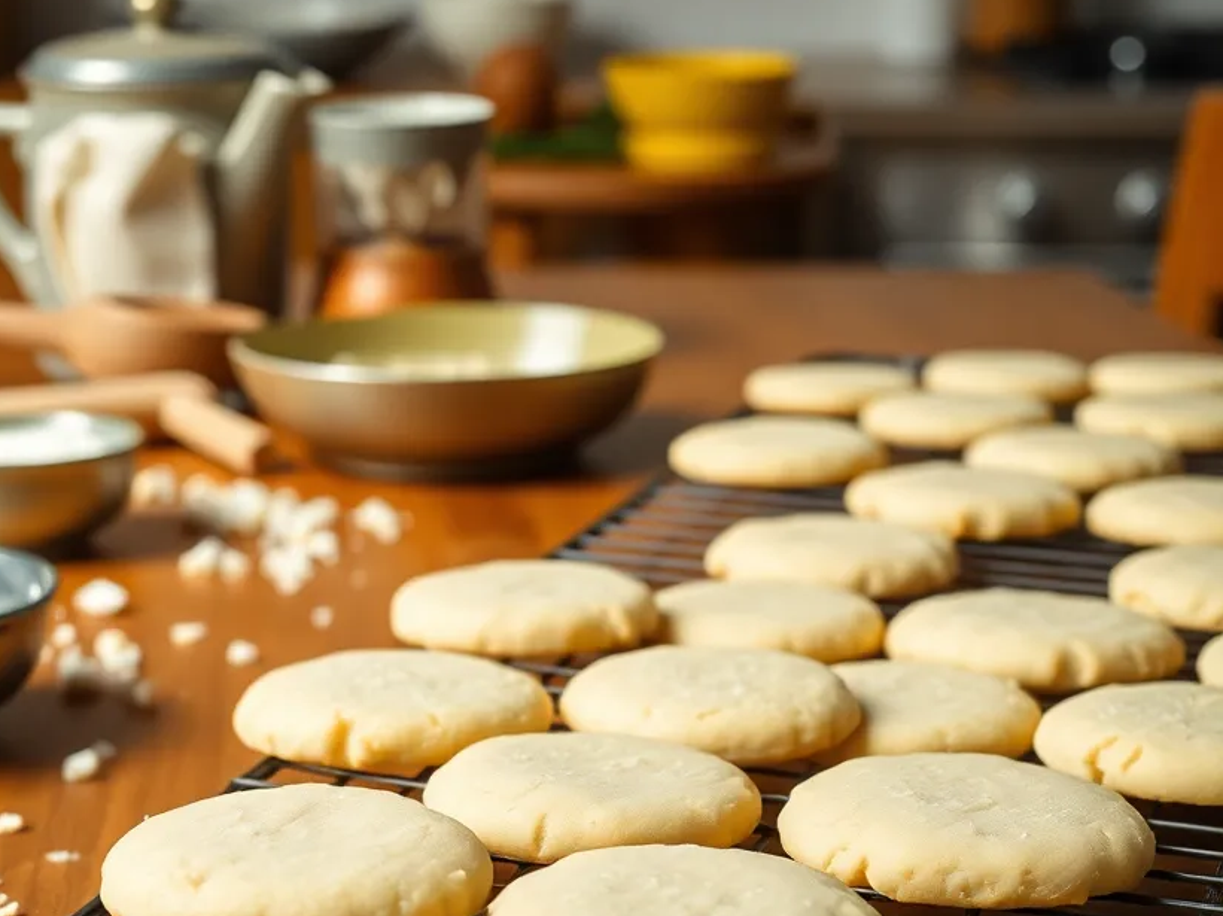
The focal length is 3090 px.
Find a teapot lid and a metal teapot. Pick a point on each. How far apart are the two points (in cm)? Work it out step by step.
Teapot lid: pixel (148, 52), depth ≈ 152.5 cm
Metal teapot: pixel (206, 115), depth ≈ 152.7 cm
Gap in the image plane ≈ 4.2 cm
Depth gap = 152.7 - 152.5 = 0.2 cm
Distance = sqrt(gap in the image plane^2 + depth gap^2) = sqrt(4.2^2 + 0.2^2) = 4.2 cm
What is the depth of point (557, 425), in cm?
139.9
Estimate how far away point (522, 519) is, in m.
1.358
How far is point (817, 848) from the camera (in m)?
0.997
